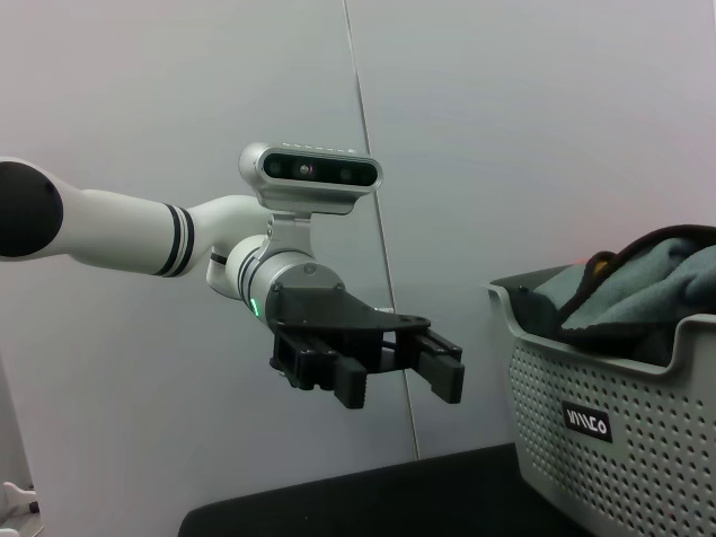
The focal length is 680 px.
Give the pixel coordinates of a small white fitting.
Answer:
[15, 508]

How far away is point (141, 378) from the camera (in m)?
0.703

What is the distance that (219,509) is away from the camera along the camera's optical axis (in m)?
0.688

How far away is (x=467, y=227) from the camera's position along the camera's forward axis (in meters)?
0.703

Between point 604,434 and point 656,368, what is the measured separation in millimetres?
88

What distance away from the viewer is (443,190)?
69.7cm

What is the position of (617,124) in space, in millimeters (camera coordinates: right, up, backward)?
(267, 148, -706)

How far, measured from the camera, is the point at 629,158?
2.333ft

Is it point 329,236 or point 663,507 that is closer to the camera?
point 663,507

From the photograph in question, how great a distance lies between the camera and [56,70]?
26.01 inches

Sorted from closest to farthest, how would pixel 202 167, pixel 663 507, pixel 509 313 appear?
pixel 663 507
pixel 509 313
pixel 202 167

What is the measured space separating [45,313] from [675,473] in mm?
579

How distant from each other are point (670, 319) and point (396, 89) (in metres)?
0.371

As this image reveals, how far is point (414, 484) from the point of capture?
0.668m

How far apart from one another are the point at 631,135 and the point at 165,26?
1.571 feet

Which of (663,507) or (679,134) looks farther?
(679,134)

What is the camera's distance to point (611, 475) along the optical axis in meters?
0.474

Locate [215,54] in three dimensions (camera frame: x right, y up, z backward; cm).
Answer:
(-13.7, 20.6, -66.5)
